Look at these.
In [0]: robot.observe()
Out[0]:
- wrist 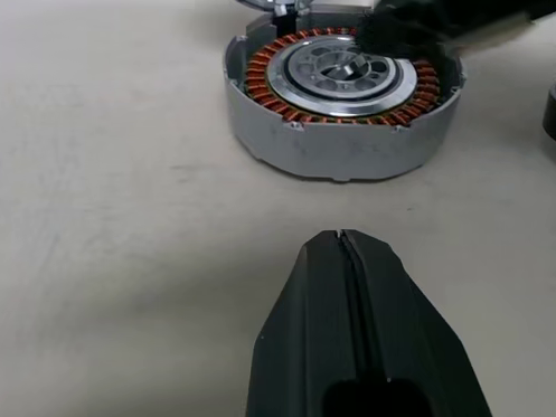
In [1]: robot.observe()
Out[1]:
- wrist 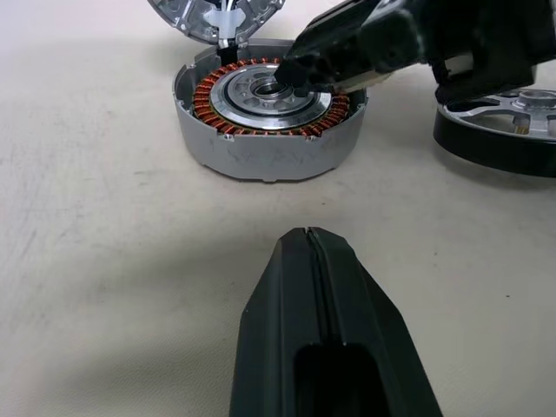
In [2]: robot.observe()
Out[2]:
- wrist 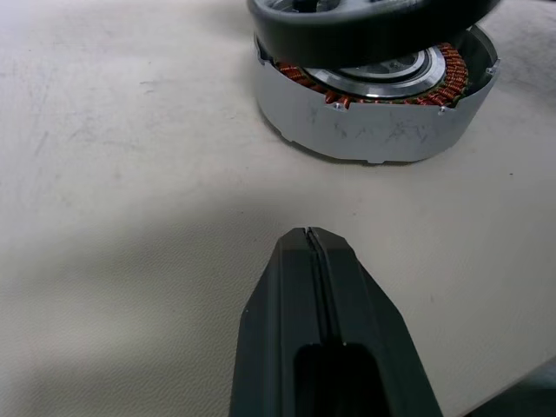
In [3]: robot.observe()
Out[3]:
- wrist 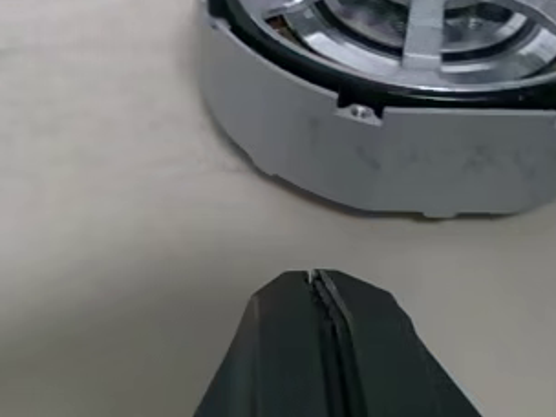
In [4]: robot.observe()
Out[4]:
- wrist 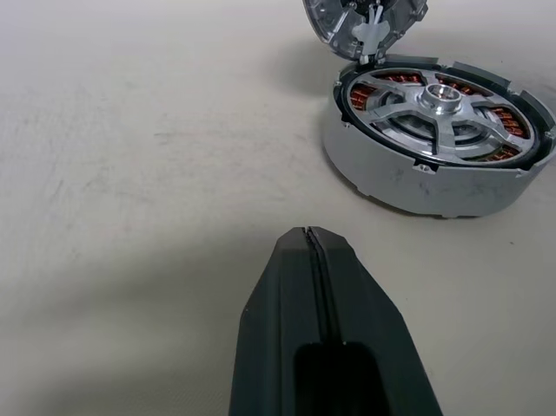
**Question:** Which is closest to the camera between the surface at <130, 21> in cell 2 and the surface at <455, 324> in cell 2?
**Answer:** That would be the surface at <455, 324> in cell 2.

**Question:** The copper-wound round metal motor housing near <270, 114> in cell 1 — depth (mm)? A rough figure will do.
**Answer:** It's about 154 mm away.

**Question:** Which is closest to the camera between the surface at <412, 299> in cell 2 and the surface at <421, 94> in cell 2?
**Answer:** It's the surface at <412, 299> in cell 2.

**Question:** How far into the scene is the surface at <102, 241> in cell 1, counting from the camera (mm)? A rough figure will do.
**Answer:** Its depth is about 135 mm.

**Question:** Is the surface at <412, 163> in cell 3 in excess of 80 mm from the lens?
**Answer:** Yes.

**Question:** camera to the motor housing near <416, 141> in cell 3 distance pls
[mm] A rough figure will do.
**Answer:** I'd estimate 121 mm.

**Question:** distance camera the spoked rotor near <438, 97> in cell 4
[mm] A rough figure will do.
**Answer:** About 144 mm.

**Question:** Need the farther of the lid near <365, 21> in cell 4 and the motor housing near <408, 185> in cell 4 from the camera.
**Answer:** The lid lies farther out.

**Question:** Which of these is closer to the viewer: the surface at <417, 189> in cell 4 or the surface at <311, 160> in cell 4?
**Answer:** The closer one is the surface at <417, 189> in cell 4.

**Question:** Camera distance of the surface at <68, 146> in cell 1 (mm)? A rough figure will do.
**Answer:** I'd estimate 173 mm.

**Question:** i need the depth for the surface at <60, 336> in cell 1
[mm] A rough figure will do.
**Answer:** 111 mm or so.

